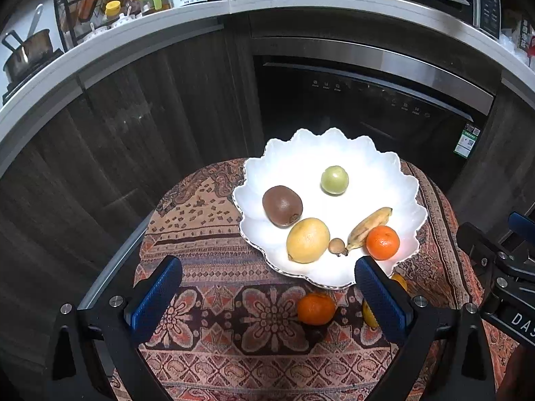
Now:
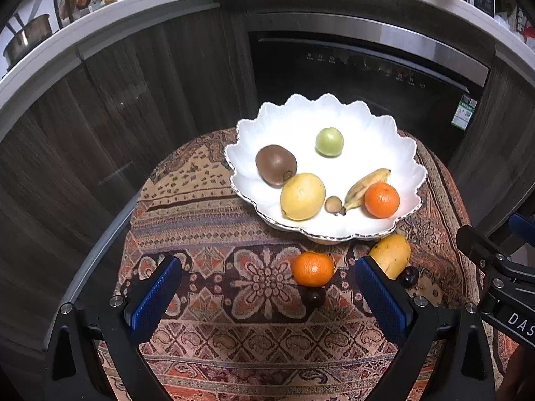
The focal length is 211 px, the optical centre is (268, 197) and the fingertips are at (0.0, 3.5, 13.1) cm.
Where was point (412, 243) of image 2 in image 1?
[409, 280]
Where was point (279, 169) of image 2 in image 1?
[285, 213]
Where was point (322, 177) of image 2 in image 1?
[326, 221]
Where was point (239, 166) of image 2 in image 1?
[247, 208]
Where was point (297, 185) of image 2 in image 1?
[303, 232]
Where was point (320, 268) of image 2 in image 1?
[322, 307]
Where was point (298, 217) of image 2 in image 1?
[304, 260]
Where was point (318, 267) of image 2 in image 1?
[320, 306]
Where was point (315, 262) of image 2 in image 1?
[318, 302]
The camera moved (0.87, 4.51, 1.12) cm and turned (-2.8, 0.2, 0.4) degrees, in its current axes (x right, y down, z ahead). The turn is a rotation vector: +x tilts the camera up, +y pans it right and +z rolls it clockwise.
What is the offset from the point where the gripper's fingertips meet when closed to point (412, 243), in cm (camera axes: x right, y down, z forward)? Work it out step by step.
Match in image 1: (409, 280)
Lens distortion: too large to triangulate
Estimated depth ≈ 23.5 cm
Right of the camera ≈ 19.9 cm
Down from the camera ≈ 6.3 cm
From the fingertips = (right, down, depth) - fingertips = (19.9, 6.3, 23.5) - (0.0, 3.5, 13.1) = (19.9, 2.8, 10.4) cm
Would closing now pinch that exact spot? no
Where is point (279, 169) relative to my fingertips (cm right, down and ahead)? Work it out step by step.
Match in image 1: (285, 213)
Lens distortion: small
With the camera's turn undone = (285, 213) rotated by (2.8, -0.2, -0.4) degrees = (284, 203)
Parallax in y = 203 - 169 = 34 px
Pixels from centre = 203 - 197 = 6 px
Depth = (focal length * move down - pixels from centre * move ahead) / parallax = (211 * 4.51 - 6 * 1.12) / 34 = (951.61 - 6.72) / 34 = 944.89 / 34 = 27.8 cm
Right of the camera = (x - centre x) * depth / focal length = (279 - 268) * 27.8 / 211 = 1.4 cm
Down from the camera = (y - centre y) * depth / focal length = (169 - 197) * 27.8 / 211 = -3.7 cm
From the fingertips = (right, down, depth) - fingertips = (1.4, -3.7, 27.8) - (0.0, 3.5, 13.1) = (1.4, -7.2, 14.7) cm
Would closing now pinch that exact spot? no
